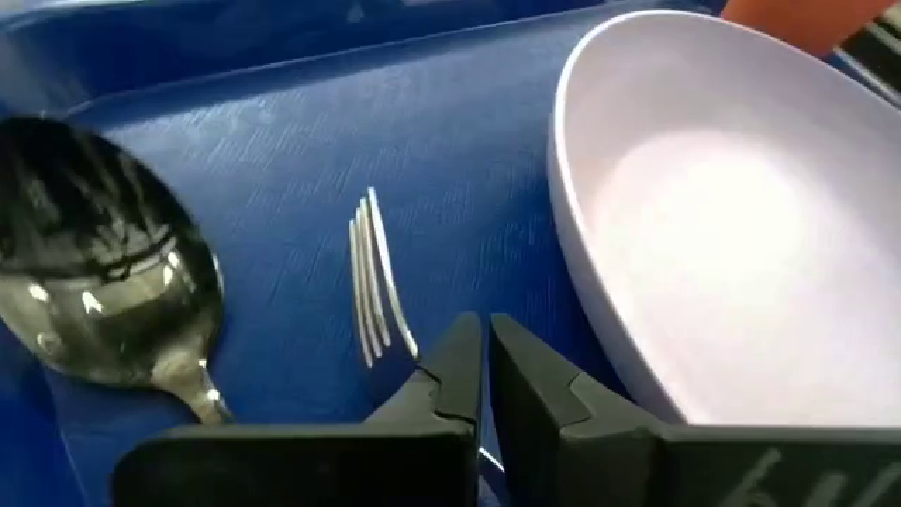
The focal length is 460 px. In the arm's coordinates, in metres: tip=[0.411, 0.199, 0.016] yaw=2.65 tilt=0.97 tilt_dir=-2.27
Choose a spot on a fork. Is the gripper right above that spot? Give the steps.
Fork: pixel (375, 275)
Where the gripper would land: (468, 367)
Gap right in the picture ≈ -0.028 m
Gap up in the picture ≈ 0.024 m
Picture right, in the arm's axes = (cos(yaw), sin(yaw)) = (cos(2.65), sin(2.65)) = (-0.882, 0.472)
Picture up, in the arm's axes = (-sin(yaw), cos(yaw)) = (-0.472, -0.882)
Move = gap right × picture right + gap up × picture up = -0.028 × (-0.882, 0.472) + 0.024 × (-0.472, -0.882) = (0.013, -0.034) m
New position = tip + move = (0.411, 0.199) + (0.013, -0.034) = (0.424, 0.165) m
Distance to move = √(0.013² + (-0.034)²) = 0.036 m
Lined up (within 0.02 m)? 0.036 ≥ 0.02, so no
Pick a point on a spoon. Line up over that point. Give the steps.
Spoon: pixel (104, 288)
Where the gripper would land: (468, 367)
Gap right in the picture ≈ -0.085 m
Gap up in the picture ≈ 0.002 m
Picture right, in the arm's axes = (cos(yaw), sin(yaw)) = (cos(2.65), sin(2.65)) = (-0.882, 0.472)
Picture up, in the arm's axes = (-sin(yaw), cos(yaw)) = (-0.472, -0.882)
Move = gap right × picture right + gap up × picture up = -0.085 × (-0.882, 0.472) + 0.002 × (-0.472, -0.882) = (0.074, -0.042) m
New position = tip + move = (0.411, 0.199) + (0.074, -0.042) = (0.485, 0.157) m
Distance to move = √(0.074² + (-0.042)²) = 0.085 m
Lined up already (within 0.02 m)? 0.085 ≥ 0.02, so no
